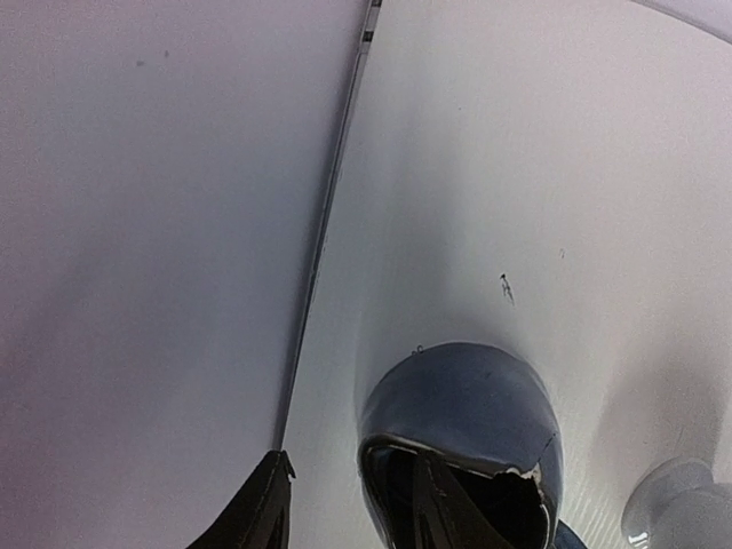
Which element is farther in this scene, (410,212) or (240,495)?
(410,212)

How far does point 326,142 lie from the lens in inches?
7.51

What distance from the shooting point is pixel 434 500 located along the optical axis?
7.1 cm

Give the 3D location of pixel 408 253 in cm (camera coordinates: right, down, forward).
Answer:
(2.6, -0.7, 18.7)

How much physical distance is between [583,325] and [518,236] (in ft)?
0.182

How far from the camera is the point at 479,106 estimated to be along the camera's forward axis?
0.184 meters

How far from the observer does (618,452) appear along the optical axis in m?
0.158

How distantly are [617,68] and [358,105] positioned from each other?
0.502 ft

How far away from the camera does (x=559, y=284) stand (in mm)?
171

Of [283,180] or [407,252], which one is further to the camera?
[407,252]

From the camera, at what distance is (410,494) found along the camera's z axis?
9.5 centimetres

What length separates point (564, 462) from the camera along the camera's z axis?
0.164m

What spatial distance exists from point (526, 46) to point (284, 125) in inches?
5.69

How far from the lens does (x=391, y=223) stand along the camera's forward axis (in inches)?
7.45

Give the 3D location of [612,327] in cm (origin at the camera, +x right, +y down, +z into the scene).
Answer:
(12.8, 3.0, 16.4)

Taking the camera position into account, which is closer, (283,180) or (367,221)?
(283,180)

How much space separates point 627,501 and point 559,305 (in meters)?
0.125

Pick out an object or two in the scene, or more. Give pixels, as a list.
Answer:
- dark cup (463, 400)
- paler cup (686, 503)
